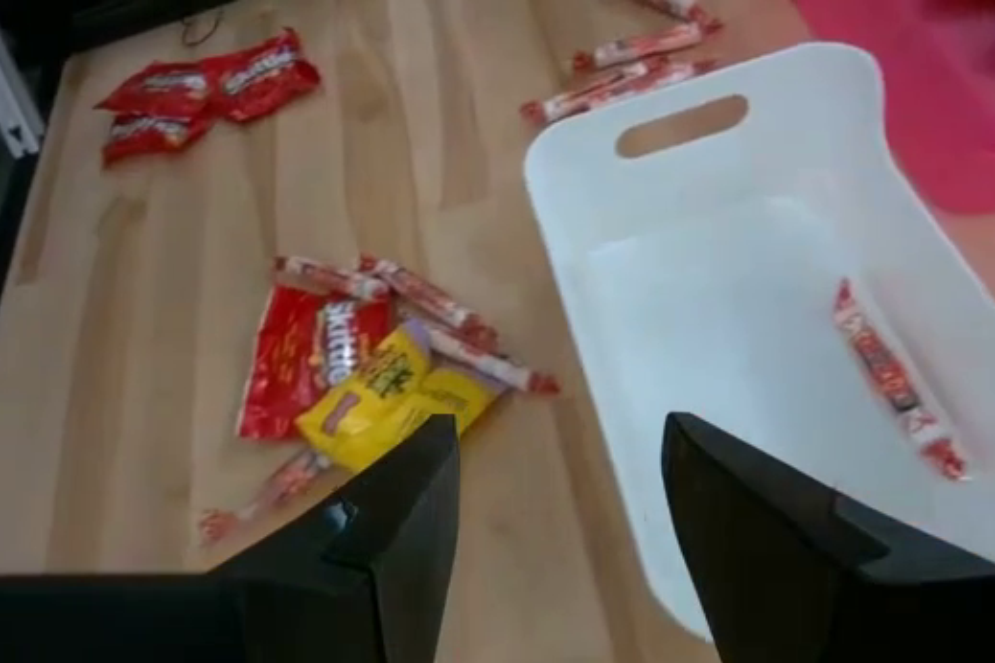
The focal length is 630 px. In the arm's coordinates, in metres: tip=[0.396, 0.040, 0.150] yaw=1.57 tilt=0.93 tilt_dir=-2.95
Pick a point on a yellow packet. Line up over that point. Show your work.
Yellow packet: pixel (357, 403)
Spot straight below the gripper: (644, 594)
Offset right in the image: about -0.113 m
Offset up in the image: about 0.076 m
Image right, in the arm's axes = (cos(yaw), sin(yaw)) = (cos(1.57), sin(1.57)) = (0.001, 1.000)
Image up, in the arm's axes = (-sin(yaw), cos(yaw)) = (-1.000, 0.001)
Move = offset right * image right + offset up * image up = -0.113 * (0.001, 1.000) + 0.076 * (-1.000, 0.001) = (-0.076, -0.113) m
Goal = tip + move = (0.396, 0.040) + (-0.076, -0.113) = (0.320, -0.073) m
Length of the move = sqrt((-0.076)^2 + (-0.113)^2) = 0.136 m
Already lined up (within 0.02 m)? 0.136 >= 0.02, so no
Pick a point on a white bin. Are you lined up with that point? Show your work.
White bin: pixel (706, 236)
Spot straight below the gripper: (644, 594)
Offset right in the image: about 0.045 m
Offset up in the image: about 0.158 m
Image right, in the arm's axes = (cos(yaw), sin(yaw)) = (cos(1.57), sin(1.57)) = (0.001, 1.000)
Image up, in the arm's axes = (-sin(yaw), cos(yaw)) = (-1.000, 0.001)
Move = offset right * image right + offset up * image up = 0.045 * (0.001, 1.000) + 0.158 * (-1.000, 0.001) = (-0.158, 0.045) m
Goal = tip + move = (0.396, 0.040) + (-0.158, 0.045) = (0.238, 0.085) m
Length of the move = sqrt((-0.158)^2 + 0.045^2) = 0.164 m
Lined up (within 0.02 m)? 0.164 >= 0.02, so no
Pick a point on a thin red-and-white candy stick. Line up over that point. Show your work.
Thin red-and-white candy stick: pixel (332, 278)
Spot straight below the gripper: (644, 594)
Offset right in the image: about -0.143 m
Offset up in the image: about 0.155 m
Image right, in the arm's axes = (cos(yaw), sin(yaw)) = (cos(1.57), sin(1.57)) = (0.001, 1.000)
Image up, in the arm's axes = (-sin(yaw), cos(yaw)) = (-1.000, 0.001)
Move = offset right * image right + offset up * image up = -0.143 * (0.001, 1.000) + 0.155 * (-1.000, 0.001) = (-0.155, -0.143) m
Goal = tip + move = (0.396, 0.040) + (-0.155, -0.143) = (0.241, -0.103) m
Length of the move = sqrt((-0.155)^2 + (-0.143)^2) = 0.211 m
Already lined up (within 0.02 m)? 0.211 >= 0.02, so no
